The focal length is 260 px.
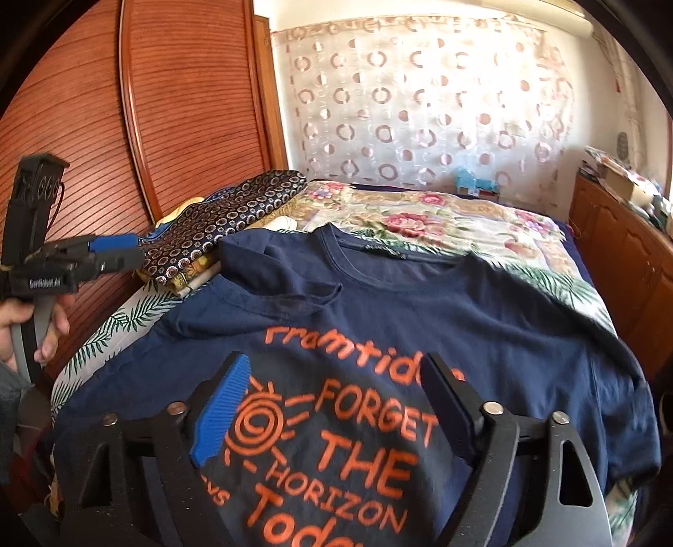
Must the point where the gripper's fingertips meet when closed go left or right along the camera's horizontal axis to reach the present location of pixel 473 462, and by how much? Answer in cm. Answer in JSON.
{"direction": "right", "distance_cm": 3.9}

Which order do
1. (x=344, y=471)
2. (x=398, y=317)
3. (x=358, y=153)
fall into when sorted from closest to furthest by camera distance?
1. (x=344, y=471)
2. (x=398, y=317)
3. (x=358, y=153)

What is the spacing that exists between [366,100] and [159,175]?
160.0cm

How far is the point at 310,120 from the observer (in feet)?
6.099

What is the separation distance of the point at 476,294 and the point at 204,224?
36.2 cm

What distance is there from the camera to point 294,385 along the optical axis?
0.195m

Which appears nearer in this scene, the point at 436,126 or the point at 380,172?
the point at 436,126

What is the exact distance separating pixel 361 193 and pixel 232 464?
1339 millimetres

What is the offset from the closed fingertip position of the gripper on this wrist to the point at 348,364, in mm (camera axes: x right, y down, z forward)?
(10, 25, 71)

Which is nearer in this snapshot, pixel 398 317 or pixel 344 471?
pixel 344 471

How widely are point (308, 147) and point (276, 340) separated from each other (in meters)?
2.188

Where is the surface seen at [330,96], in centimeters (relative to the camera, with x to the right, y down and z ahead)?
(-2.9, -151.4, 166.6)

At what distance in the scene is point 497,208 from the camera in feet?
3.456

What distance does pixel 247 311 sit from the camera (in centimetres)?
26.2

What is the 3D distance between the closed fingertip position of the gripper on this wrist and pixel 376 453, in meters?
0.078

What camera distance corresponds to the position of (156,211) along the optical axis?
74.4 cm

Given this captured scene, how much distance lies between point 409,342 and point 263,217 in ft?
0.953

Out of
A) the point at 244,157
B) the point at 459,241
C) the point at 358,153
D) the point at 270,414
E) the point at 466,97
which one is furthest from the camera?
the point at 358,153

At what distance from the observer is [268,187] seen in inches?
17.38

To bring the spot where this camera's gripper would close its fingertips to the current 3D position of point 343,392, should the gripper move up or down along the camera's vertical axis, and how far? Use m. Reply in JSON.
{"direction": "down", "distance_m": 0.042}

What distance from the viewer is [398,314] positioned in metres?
0.245

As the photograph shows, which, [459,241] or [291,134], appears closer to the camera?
[459,241]

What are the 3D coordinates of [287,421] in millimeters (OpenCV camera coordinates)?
(-34, 99, 171)

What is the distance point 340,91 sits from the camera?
5.277 feet

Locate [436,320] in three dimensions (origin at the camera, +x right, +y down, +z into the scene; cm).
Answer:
(9.7, 3.2, 23.3)

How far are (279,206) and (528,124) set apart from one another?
1913 millimetres

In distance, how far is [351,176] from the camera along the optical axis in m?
2.029
